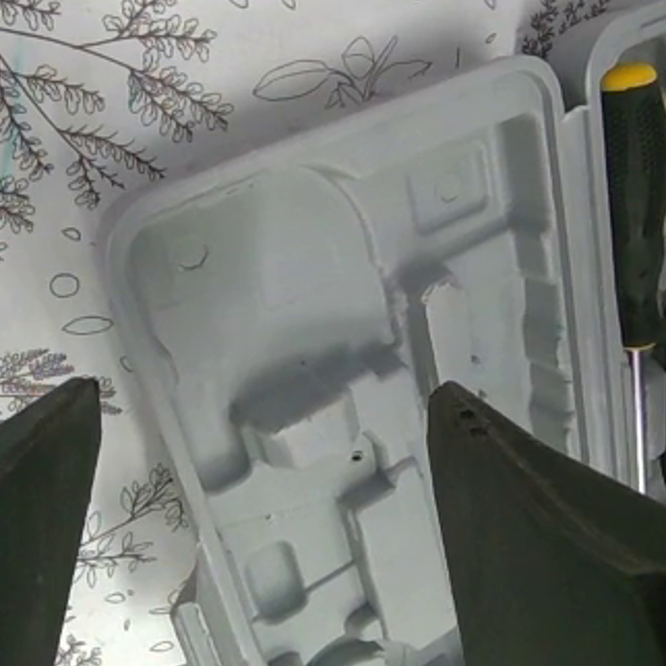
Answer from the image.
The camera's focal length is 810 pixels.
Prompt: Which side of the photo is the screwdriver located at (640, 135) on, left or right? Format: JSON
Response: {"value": "right"}

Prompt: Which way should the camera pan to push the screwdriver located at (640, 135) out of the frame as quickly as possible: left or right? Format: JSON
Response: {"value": "left"}

